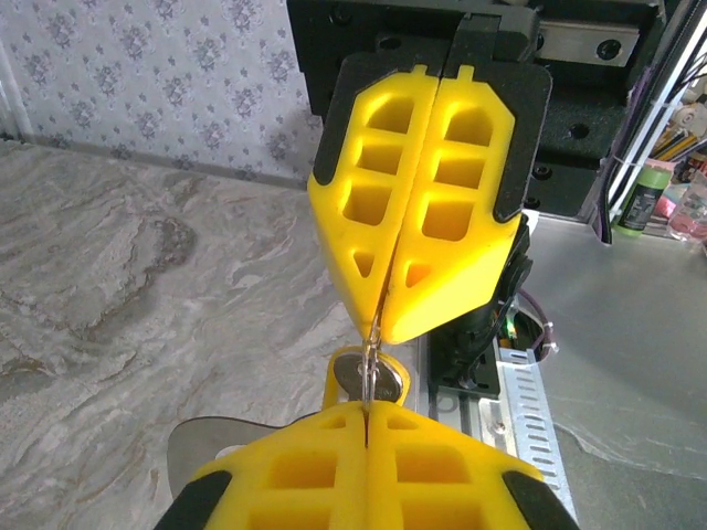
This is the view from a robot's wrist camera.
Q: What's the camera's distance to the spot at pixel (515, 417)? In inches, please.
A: 16.0in
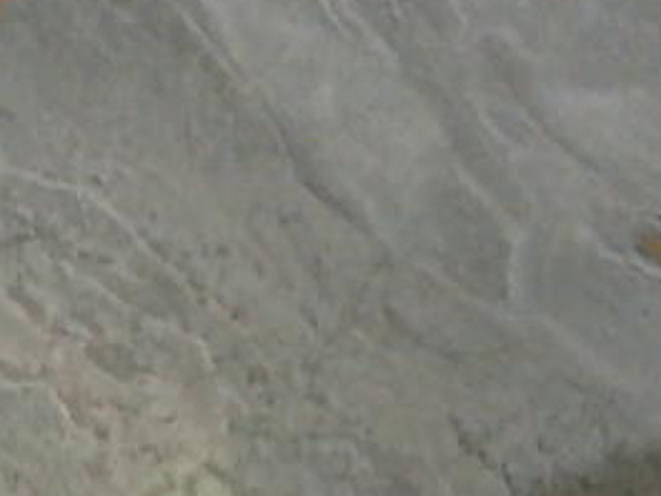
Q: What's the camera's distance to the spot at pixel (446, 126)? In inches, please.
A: 3.6in
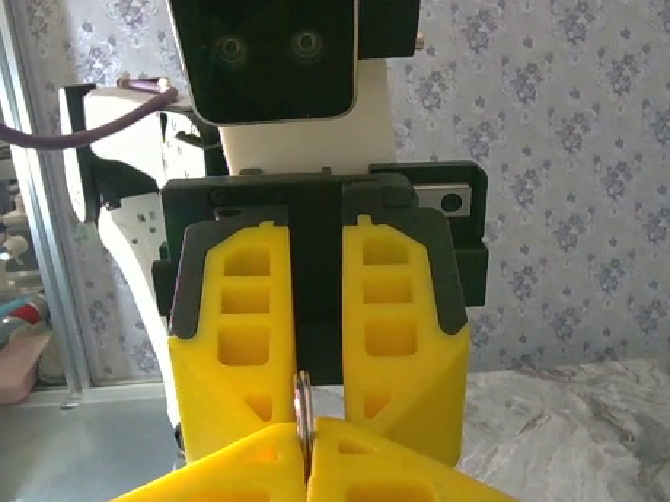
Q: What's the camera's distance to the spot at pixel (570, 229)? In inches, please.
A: 29.7in
